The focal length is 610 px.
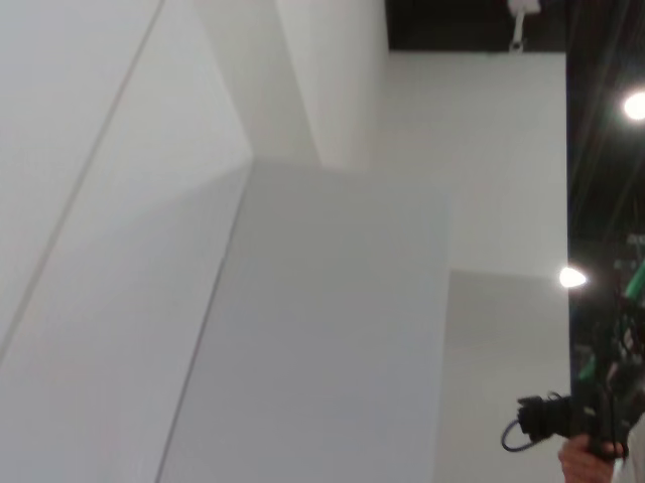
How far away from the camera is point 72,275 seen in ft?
2.19

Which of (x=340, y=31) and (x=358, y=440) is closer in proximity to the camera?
(x=358, y=440)

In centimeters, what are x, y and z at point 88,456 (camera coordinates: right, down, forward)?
(-26.4, 24.7, 71.9)

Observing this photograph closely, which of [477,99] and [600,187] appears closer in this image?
[477,99]

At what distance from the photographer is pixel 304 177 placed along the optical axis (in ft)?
3.74

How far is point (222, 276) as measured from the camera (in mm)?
1041

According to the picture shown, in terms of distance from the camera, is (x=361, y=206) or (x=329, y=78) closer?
(x=361, y=206)

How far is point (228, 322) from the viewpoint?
1.00m

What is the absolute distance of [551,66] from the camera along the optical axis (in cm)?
247.2

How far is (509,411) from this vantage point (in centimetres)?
177.0

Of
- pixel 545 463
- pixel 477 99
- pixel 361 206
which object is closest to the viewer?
pixel 361 206

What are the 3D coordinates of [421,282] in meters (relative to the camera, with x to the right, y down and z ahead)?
(0.175, 0.063, 1.016)

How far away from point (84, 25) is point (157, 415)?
1.706 ft

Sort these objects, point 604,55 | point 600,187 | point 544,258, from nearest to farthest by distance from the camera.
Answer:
point 544,258 → point 604,55 → point 600,187

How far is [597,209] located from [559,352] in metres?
2.83

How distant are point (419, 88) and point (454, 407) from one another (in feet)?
4.37

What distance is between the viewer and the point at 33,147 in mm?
597

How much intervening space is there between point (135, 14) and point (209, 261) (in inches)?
15.82

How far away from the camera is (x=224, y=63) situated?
3.601 feet

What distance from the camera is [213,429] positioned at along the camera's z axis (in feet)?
2.99

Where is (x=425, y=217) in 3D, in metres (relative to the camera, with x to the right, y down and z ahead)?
(0.193, -0.047, 1.081)

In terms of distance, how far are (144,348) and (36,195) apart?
0.29 metres

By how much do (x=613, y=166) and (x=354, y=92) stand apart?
100.41 inches
